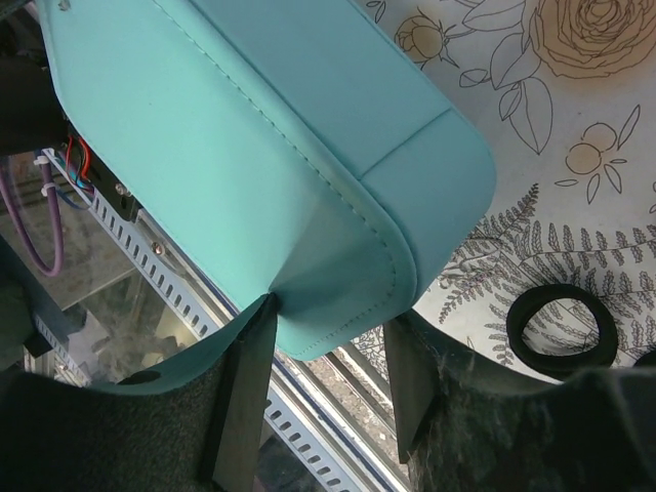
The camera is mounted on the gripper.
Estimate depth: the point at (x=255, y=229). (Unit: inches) 4.8
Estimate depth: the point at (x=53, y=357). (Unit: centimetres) 62.8
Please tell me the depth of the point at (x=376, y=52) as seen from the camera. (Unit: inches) 4.3
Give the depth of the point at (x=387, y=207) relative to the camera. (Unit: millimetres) 91
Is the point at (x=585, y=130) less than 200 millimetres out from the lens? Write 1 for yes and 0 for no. 1
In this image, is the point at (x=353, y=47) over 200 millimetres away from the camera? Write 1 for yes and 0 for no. 0
